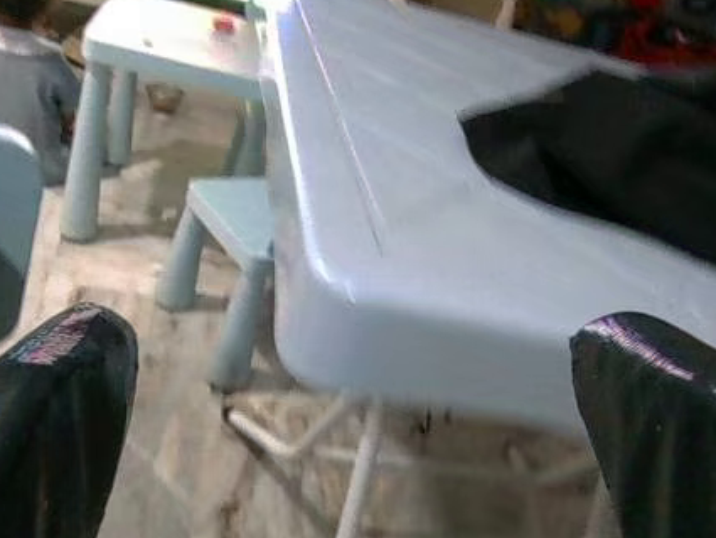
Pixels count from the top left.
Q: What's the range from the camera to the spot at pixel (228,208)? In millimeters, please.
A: I'd say 1249 mm.
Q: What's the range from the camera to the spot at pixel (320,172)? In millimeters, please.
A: I'd say 321 mm.
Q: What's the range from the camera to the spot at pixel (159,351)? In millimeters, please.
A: I'd say 1280 mm.
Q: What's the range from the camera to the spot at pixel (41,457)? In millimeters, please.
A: I'd say 64 mm.
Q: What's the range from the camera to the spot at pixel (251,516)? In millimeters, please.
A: I'd say 1039 mm.
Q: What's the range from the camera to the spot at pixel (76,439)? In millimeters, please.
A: I'd say 73 mm.
